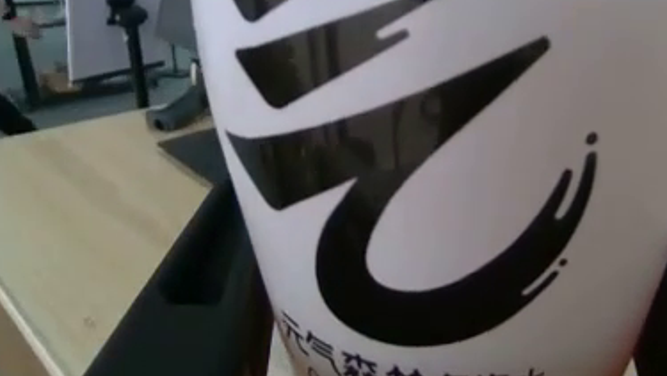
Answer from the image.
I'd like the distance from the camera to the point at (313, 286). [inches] Looks like 3.0 inches.
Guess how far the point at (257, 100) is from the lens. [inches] Its depth is about 2.6 inches.
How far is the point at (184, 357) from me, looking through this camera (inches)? Approximately 2.9 inches.
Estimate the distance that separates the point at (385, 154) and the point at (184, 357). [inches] About 1.4 inches, straight-line.
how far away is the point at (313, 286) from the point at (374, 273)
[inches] Approximately 0.4 inches.
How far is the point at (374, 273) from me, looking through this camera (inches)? Roughly 2.8 inches from the viewpoint.
